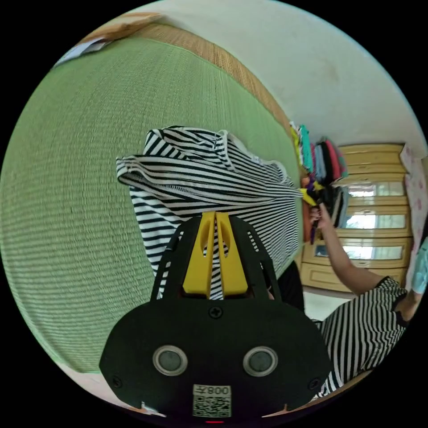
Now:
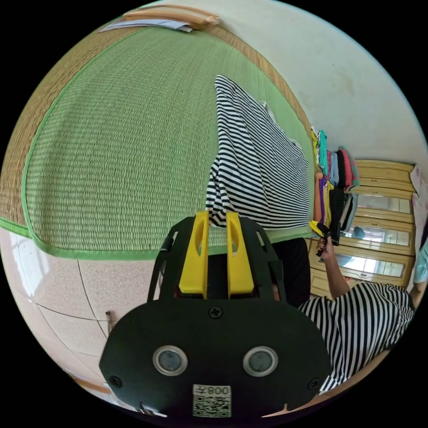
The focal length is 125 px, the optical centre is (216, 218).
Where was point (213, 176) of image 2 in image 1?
hidden
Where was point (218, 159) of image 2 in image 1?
hidden
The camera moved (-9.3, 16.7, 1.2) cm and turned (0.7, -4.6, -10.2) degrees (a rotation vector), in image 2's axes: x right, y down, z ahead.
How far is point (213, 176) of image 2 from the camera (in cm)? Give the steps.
Match in image 1: hidden, so can't triangulate
Depth ≈ 24.5 cm
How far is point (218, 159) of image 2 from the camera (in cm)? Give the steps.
Match in image 1: hidden, so can't triangulate
Depth ≈ 24.9 cm
